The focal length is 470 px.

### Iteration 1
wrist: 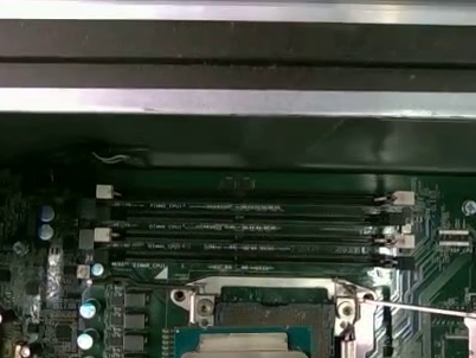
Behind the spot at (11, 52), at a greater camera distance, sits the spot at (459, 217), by 154 mm.
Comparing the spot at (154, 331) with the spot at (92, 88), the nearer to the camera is the spot at (92, 88).

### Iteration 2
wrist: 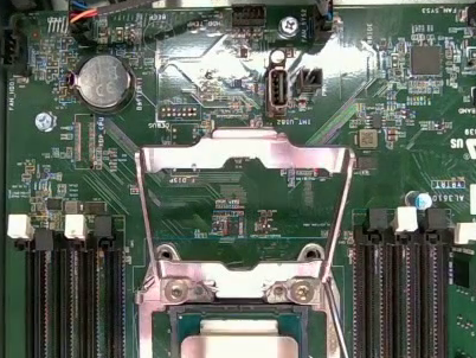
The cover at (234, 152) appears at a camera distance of 177 mm.
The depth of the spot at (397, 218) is 164 mm.
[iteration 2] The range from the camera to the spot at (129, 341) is 173 mm.
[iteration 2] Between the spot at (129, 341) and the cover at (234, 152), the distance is 82 mm.
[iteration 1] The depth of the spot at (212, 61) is 92 mm.
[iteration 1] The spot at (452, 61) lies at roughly 94 mm from the camera.
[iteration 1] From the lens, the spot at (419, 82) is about 94 mm away.
